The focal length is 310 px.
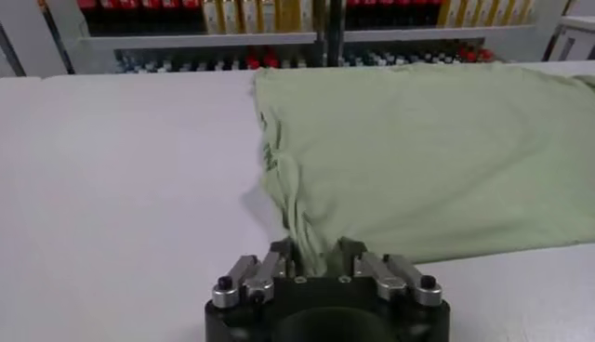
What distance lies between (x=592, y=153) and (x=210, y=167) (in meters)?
0.460

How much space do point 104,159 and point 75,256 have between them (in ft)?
0.421

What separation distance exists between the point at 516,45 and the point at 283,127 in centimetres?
156.5

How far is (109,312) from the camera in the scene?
202mm

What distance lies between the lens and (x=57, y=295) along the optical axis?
20.7 centimetres

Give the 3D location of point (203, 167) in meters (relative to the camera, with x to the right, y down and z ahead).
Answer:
(-0.101, -0.009, 0.326)

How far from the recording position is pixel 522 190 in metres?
0.318

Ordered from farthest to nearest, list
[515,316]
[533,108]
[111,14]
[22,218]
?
1. [111,14]
2. [533,108]
3. [22,218]
4. [515,316]

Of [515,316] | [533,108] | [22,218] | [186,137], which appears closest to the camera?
[515,316]

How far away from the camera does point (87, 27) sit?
1.126 m

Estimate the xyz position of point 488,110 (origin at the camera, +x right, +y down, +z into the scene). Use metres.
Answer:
(0.287, -0.099, 0.457)

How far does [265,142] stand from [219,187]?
8.9cm

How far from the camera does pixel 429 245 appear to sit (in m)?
0.262

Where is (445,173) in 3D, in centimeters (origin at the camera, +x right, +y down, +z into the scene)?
(16.1, -0.3, 33.3)

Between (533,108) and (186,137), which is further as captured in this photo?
(533,108)

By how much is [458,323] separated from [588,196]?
0.762ft

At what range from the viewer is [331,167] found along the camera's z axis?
33.5 cm

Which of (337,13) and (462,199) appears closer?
(462,199)

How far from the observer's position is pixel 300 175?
1.048 feet

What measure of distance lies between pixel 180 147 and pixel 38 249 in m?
0.163

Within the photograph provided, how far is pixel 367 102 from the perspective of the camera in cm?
46.0

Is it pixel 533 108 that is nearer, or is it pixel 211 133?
pixel 211 133

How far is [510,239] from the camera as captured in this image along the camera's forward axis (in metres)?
0.269
